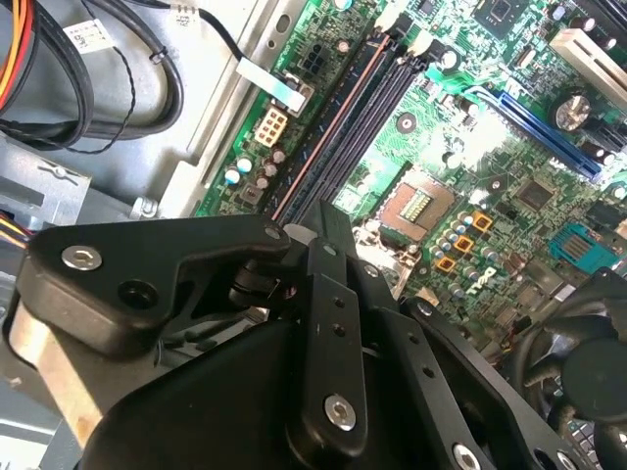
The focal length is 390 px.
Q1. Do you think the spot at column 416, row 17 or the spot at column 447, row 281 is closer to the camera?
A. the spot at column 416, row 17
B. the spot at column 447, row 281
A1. A. the spot at column 416, row 17

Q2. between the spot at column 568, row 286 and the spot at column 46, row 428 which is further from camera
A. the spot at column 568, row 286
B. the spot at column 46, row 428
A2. A. the spot at column 568, row 286

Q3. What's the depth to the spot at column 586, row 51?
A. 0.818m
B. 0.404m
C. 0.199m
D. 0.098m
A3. C. 0.199m

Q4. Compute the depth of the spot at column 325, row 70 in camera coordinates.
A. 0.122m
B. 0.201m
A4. B. 0.201m

